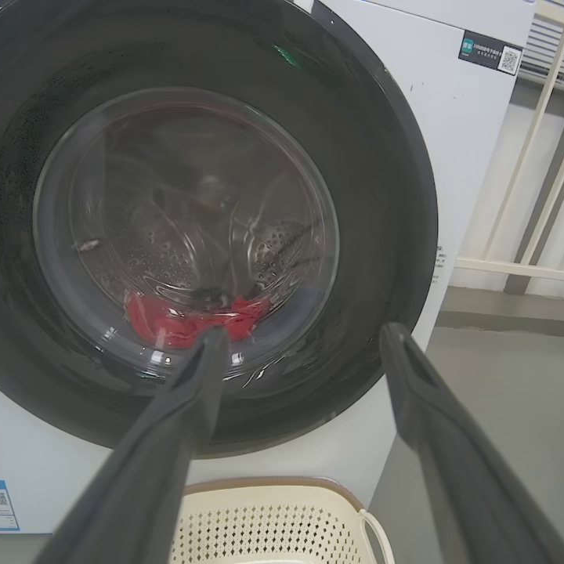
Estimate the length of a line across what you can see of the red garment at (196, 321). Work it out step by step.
True size ≈ 15.7 cm
Edge pixels: (129, 319), (256, 323)
Apparent size = sqrt((256 - 129)^2 + (323 - 319)^2) = 127 px
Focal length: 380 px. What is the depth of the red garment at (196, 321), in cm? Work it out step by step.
Depth = focal length * true size / apparent size = 380 * 15.7 / 127 = 47.0 cm
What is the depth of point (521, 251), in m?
1.641
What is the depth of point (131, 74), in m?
0.300
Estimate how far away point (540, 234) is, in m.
1.497
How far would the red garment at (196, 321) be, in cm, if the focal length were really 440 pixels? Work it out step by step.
Depth = focal length * true size / apparent size = 440 * 15.7 / 127 = 54.4 cm
